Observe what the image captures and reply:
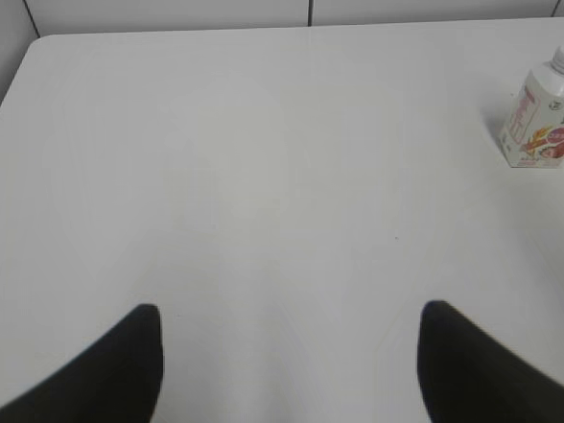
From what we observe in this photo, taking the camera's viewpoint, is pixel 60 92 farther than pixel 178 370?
Yes

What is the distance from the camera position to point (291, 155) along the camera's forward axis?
0.497 m

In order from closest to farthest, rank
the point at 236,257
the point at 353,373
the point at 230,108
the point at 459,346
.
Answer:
the point at 459,346 < the point at 353,373 < the point at 236,257 < the point at 230,108

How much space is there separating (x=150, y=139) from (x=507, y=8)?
553 mm

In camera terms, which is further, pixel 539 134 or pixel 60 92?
pixel 60 92

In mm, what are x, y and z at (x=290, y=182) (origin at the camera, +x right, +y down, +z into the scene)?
(8, -29, 472)

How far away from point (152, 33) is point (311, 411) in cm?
54.1

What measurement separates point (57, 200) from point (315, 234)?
24.9 centimetres

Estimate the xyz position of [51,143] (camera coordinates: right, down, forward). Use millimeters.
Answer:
(-247, -73, 507)

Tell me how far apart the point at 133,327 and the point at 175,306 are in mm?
291

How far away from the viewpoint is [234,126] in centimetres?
52.7

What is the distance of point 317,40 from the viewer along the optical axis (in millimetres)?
642

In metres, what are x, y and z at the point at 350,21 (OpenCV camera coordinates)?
(0.100, -0.276, 0.682)

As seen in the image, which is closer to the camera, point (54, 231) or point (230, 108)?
point (54, 231)

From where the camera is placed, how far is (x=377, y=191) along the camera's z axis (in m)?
0.465

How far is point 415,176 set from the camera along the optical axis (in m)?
0.478

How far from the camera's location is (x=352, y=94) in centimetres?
56.6

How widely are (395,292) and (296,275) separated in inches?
3.25

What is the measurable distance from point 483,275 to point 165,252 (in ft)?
0.898

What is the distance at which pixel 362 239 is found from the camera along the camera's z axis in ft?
1.403

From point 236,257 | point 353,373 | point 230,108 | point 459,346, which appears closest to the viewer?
point 459,346

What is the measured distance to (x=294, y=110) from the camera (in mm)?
545

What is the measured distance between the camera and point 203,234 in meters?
0.430
